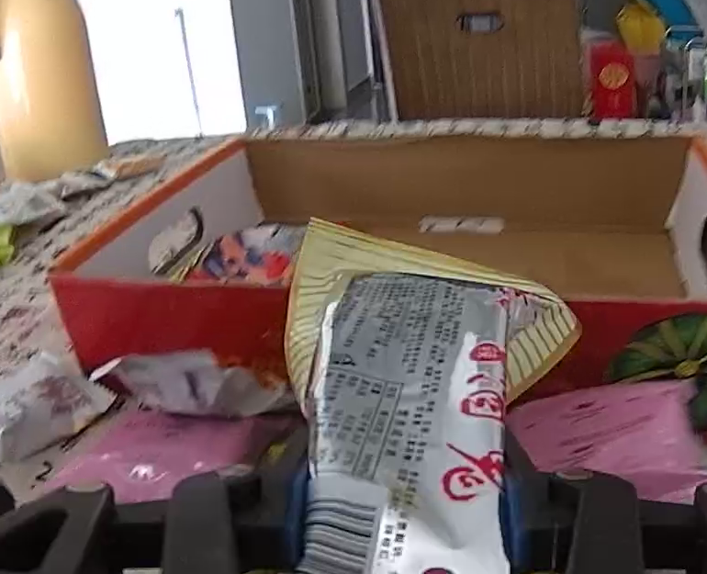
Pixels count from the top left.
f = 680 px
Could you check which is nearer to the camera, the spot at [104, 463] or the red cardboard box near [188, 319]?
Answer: Between the red cardboard box near [188, 319] and the spot at [104, 463], the nearer to the camera turns out to be the spot at [104, 463].
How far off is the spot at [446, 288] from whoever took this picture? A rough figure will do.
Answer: Along the camera's viewing axis, the spot at [446, 288] is 15 cm out.
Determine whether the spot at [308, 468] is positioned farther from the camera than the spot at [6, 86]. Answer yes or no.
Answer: no
